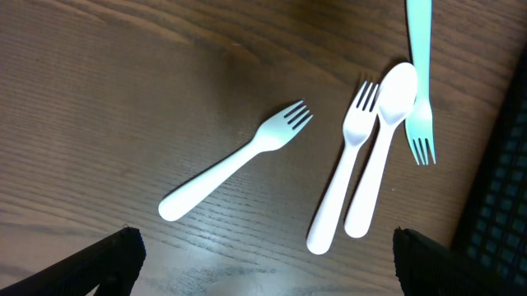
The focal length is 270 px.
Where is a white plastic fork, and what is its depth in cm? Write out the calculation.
Position in the image: (359, 120)
Edges: (312, 252), (372, 84)
Size in pixels = √((372 − 312)² + (252 − 84)²) = 178 px
True size ≈ 16.2 cm
Distance from the camera = focal length × true size / size in pixels = 270 × 16.2 / 178 = 24.6 cm
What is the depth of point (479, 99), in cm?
24.5
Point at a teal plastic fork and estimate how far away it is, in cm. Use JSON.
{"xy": [417, 123], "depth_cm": 23.9}
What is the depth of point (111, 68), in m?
0.225
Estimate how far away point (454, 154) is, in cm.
24.9
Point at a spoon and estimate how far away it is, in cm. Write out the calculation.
Position in the image: (398, 91)
Edges: (360, 236), (405, 62)
Size in pixels = √((405 − 360)² + (236 − 62)²) = 180 px
True size ≈ 16.0 cm
Distance from the camera = focal length × true size / size in pixels = 270 × 16.0 / 180 = 24.0 cm
